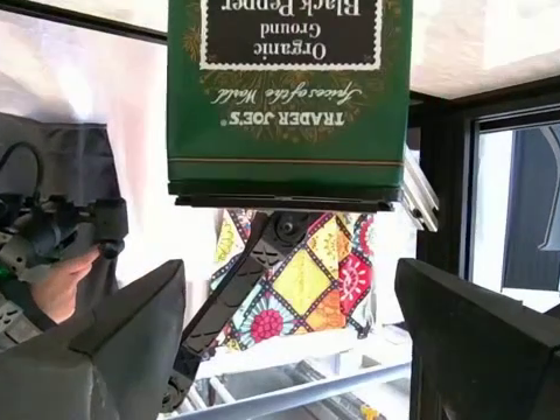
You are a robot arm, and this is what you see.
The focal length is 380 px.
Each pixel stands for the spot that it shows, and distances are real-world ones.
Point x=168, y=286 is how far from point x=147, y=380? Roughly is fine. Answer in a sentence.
Point x=168, y=286 lies at a distance from point x=147, y=380 of about 2 cm.
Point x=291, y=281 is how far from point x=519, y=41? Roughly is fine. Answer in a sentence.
Point x=291, y=281 lies at a distance from point x=519, y=41 of about 178 cm.
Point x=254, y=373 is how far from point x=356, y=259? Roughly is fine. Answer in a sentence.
Point x=254, y=373 lies at a distance from point x=356, y=259 of about 99 cm.
